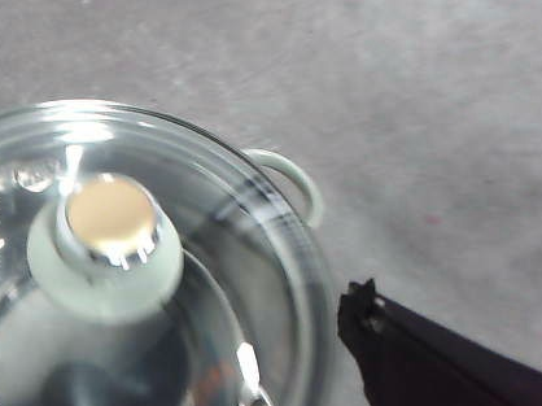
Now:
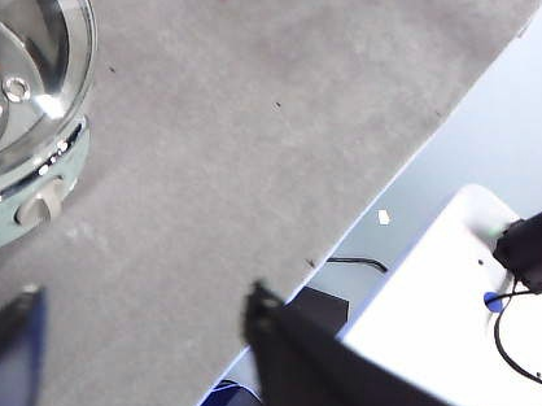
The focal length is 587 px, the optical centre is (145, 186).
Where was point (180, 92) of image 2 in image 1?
hidden
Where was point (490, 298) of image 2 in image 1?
out of view
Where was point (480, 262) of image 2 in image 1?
out of view
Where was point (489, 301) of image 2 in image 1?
out of view
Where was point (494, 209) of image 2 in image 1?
out of view
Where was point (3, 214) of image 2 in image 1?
out of view
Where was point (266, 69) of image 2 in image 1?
[498, 315]
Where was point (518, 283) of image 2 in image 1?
out of view
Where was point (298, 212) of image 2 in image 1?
out of view
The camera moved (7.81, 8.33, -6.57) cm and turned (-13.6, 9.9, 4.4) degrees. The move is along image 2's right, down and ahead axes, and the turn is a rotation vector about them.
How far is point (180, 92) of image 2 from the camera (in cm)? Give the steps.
Match in image 1: hidden, so can't triangulate
Estimated depth ≈ 55.5 cm
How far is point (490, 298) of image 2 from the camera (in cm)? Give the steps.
Match in image 1: out of view, so can't triangulate
Estimated depth ≈ 52.0 cm
